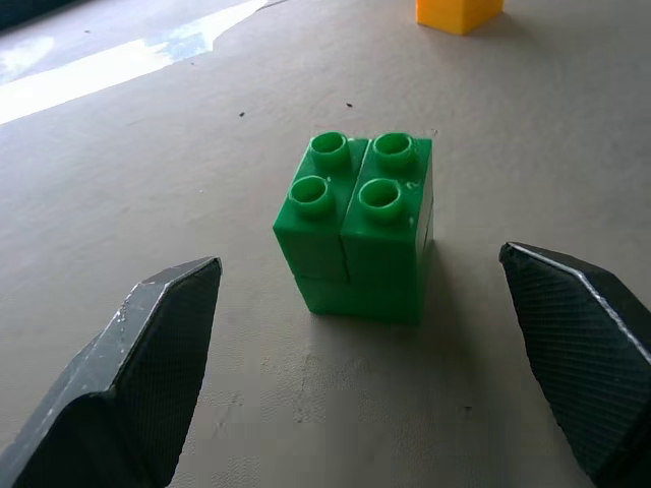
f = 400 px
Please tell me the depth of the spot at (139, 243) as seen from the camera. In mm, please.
164 millimetres.

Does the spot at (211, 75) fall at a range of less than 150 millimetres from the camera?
No.

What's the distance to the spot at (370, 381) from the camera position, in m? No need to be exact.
0.11 metres.

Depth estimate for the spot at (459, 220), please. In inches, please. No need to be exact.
5 inches.

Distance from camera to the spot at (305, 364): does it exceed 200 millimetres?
No.

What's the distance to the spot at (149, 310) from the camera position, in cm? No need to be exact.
7 centimetres.

